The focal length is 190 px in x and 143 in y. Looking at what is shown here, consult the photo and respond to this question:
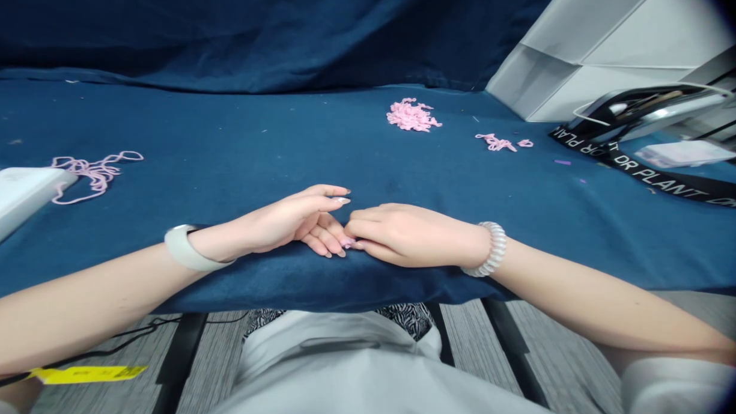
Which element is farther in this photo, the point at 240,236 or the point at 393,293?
the point at 393,293

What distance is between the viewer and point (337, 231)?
0.666ft

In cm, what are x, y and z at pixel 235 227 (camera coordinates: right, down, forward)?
(-10.4, 2.1, 13.8)

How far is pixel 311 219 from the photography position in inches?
7.76

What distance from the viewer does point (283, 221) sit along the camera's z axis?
0.455ft

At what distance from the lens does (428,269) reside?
0.208 meters

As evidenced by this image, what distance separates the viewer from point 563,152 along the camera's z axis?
1.364ft

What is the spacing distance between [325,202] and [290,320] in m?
0.297

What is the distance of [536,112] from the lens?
47.5 centimetres

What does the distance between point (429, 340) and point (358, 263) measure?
26.8 centimetres

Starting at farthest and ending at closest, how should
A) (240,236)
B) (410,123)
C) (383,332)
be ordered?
(410,123), (383,332), (240,236)

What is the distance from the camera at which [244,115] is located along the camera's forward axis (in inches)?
15.15

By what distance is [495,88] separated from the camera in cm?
57.7

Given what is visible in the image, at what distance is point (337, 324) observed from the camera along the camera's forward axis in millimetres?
271

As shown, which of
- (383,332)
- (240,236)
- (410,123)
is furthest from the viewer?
(410,123)

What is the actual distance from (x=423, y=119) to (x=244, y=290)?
20.12 inches

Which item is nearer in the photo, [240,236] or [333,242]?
[240,236]

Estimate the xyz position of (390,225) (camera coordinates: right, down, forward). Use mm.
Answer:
(20, 22, 170)

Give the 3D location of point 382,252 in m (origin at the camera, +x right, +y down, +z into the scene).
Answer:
(0.013, 0.059, 0.183)

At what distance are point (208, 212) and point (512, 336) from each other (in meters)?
0.508

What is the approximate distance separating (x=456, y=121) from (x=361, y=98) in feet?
0.830

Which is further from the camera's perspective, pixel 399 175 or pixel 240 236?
pixel 399 175

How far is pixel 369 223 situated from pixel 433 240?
0.057m
